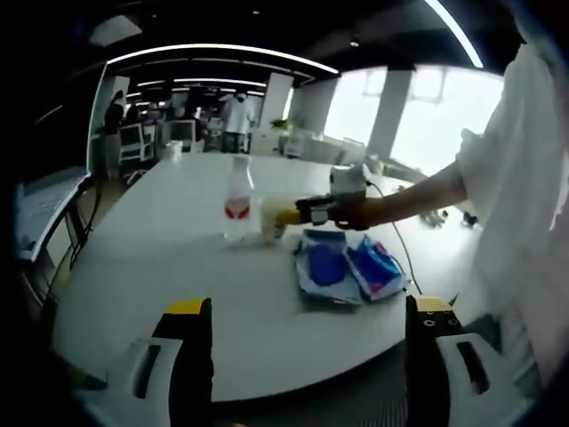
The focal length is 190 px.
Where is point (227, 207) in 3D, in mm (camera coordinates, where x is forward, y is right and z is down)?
(322, -138, -22)

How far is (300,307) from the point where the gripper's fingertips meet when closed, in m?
0.17

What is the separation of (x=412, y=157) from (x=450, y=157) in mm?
640

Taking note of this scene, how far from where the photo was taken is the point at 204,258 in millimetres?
309

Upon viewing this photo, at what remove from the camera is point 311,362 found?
0.19m

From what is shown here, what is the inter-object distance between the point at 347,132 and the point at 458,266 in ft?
12.33

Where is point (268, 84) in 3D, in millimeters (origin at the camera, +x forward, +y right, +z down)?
(4451, -1045, -4001)

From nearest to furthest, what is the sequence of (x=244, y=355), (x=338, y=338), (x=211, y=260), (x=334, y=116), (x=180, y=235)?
1. (x=244, y=355)
2. (x=338, y=338)
3. (x=211, y=260)
4. (x=180, y=235)
5. (x=334, y=116)

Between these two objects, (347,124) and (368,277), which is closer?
(368,277)

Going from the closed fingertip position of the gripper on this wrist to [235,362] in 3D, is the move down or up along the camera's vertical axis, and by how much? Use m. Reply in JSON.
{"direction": "down", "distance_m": 0.123}

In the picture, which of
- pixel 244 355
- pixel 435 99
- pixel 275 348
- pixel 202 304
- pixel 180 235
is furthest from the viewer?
pixel 435 99

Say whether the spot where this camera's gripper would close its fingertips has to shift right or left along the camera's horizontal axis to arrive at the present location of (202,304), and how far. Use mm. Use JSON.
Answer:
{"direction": "left", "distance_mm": 53}

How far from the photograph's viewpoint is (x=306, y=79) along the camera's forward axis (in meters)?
4.68

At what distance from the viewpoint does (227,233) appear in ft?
1.17

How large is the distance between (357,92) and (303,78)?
7.970 ft

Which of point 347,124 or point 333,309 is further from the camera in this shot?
point 347,124

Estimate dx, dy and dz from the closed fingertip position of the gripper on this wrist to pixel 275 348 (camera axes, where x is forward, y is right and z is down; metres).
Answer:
(0.078, -0.034, 0.116)

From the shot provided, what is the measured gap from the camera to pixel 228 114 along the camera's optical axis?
2.33 metres

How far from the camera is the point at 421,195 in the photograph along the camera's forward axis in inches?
12.12

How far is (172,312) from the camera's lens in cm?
7.2

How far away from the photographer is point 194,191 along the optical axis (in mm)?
531

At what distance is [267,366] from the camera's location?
17.7 centimetres

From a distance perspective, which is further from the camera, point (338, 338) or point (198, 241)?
point (198, 241)

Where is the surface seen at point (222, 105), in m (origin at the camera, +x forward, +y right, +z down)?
(2.735, -1.464, -2.071)

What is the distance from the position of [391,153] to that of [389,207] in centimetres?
288.2

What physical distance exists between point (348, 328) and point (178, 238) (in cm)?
36.3

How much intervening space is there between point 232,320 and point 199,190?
46.1cm
